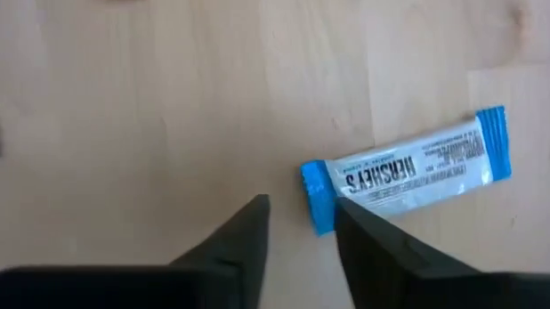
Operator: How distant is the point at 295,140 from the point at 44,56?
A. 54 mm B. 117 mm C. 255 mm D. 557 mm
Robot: B
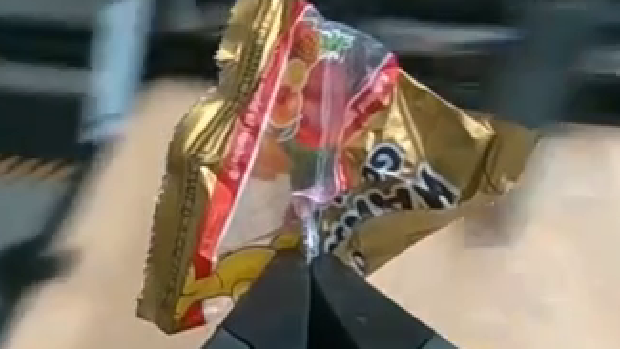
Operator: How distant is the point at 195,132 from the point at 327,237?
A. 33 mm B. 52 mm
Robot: A
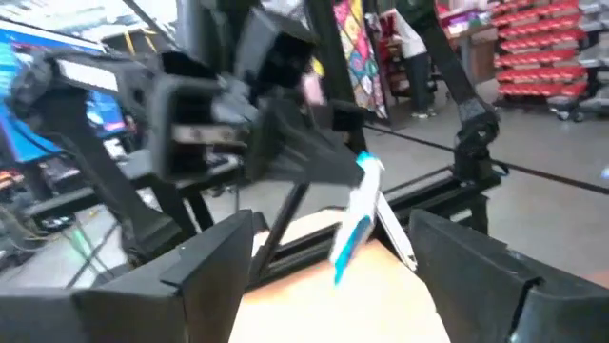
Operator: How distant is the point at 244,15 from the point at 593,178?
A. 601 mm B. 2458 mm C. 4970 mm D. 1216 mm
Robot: B
